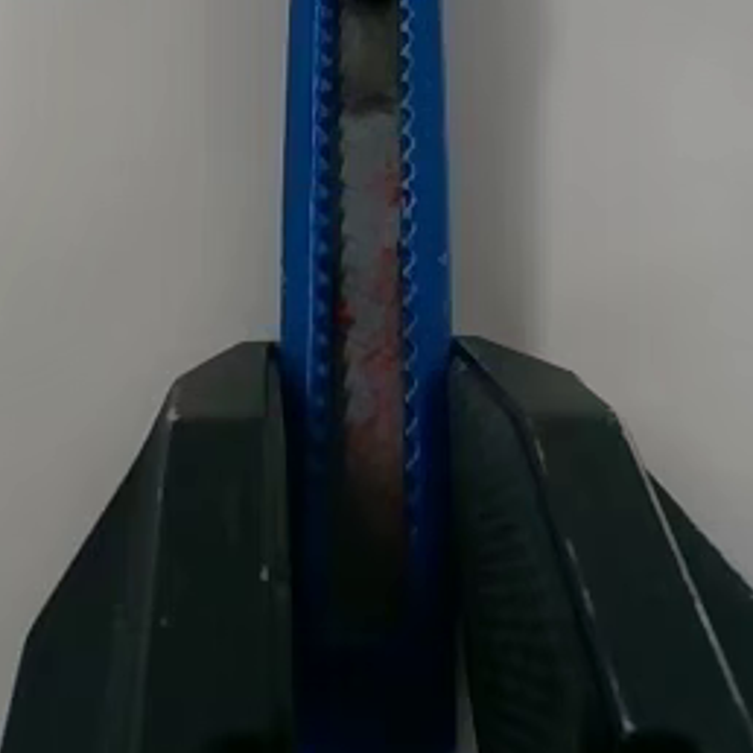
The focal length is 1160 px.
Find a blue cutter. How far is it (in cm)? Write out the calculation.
Pixel: (369, 164)
Edge pixels: (283, 234), (447, 233)
Size in the image = sqrt((447 - 283)^2 + (234 - 233)^2) = 164 px
Actual size: about 1.3 cm
Depth = focal length * actual size / size in the image = 1160 * 1.3 / 164 = 9.2 cm
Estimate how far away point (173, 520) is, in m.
0.07
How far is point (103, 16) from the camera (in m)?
0.13
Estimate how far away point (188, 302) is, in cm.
11.1
